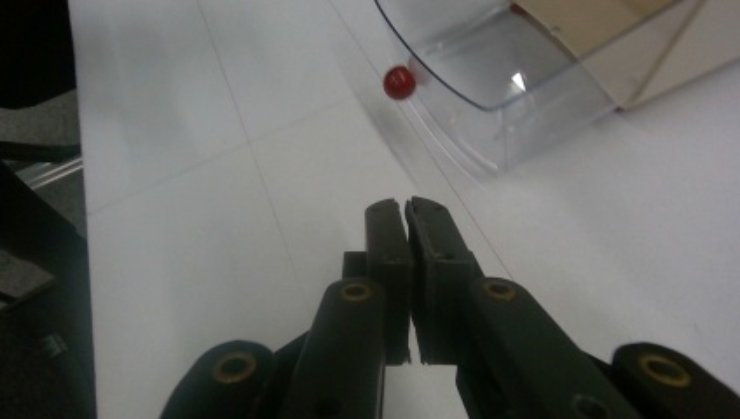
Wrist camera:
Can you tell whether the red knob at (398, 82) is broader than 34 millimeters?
no

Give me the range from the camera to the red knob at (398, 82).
Somewhere near 18.6 centimeters.

